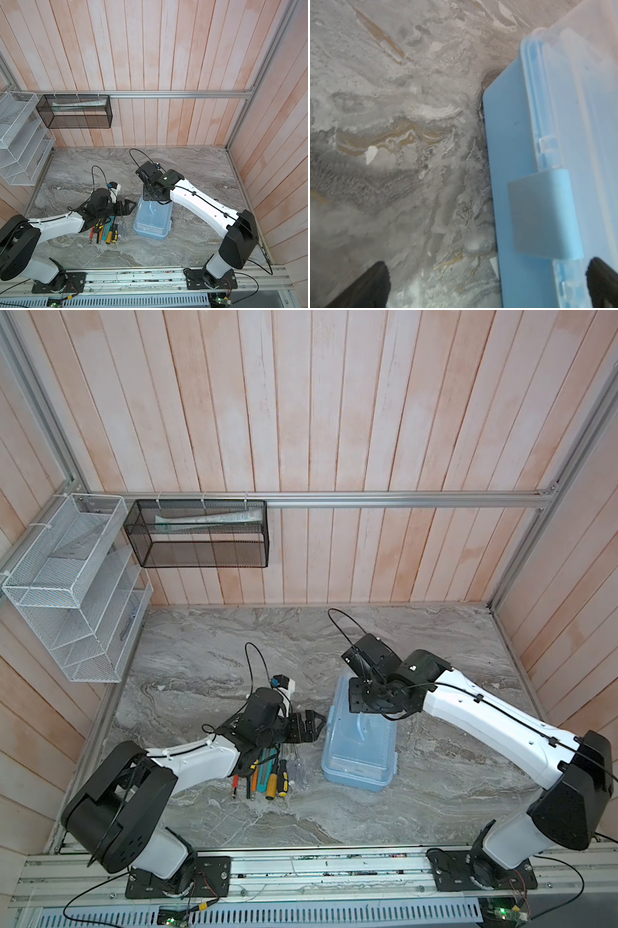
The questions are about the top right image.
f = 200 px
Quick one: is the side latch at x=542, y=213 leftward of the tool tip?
No

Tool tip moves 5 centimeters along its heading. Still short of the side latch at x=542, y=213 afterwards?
No

